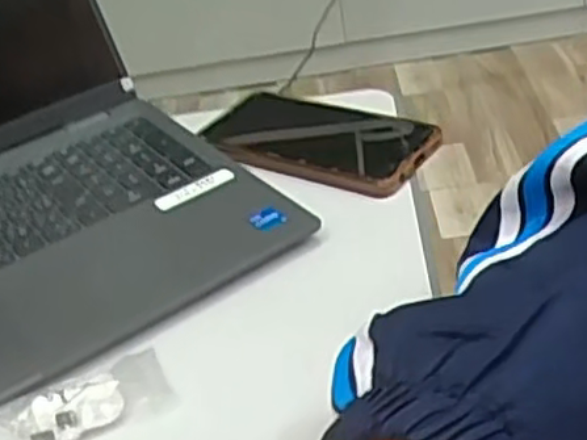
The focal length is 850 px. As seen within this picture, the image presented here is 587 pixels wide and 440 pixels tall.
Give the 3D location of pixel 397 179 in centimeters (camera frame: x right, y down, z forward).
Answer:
(6.2, -2.4, 50.6)

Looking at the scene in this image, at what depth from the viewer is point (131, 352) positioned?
425 millimetres

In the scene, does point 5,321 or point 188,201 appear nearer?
point 5,321

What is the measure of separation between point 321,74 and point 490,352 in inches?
73.89

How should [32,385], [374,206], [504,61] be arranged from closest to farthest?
[32,385] < [374,206] < [504,61]

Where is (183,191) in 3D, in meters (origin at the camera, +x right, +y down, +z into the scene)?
(-0.066, -0.017, 0.518)

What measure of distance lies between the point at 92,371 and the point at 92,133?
232mm

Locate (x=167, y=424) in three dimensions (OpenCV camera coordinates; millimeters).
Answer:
(-57, 92, 384)

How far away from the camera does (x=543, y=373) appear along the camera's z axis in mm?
267

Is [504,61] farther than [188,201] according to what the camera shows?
Yes

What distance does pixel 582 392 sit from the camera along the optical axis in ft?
0.906

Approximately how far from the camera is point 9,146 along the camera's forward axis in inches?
23.50

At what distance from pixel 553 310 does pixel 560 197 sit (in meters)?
0.092

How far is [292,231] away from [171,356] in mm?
104

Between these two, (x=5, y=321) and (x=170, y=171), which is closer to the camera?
(x=5, y=321)

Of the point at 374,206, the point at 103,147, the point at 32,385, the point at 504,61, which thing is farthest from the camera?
the point at 504,61

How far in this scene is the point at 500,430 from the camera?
0.252 metres

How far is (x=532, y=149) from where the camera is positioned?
1.719 metres

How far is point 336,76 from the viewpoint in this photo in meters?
2.125

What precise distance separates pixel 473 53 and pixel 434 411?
185.5 cm

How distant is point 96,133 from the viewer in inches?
23.70

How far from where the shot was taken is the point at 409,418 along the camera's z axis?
253mm

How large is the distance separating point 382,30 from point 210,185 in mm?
1560
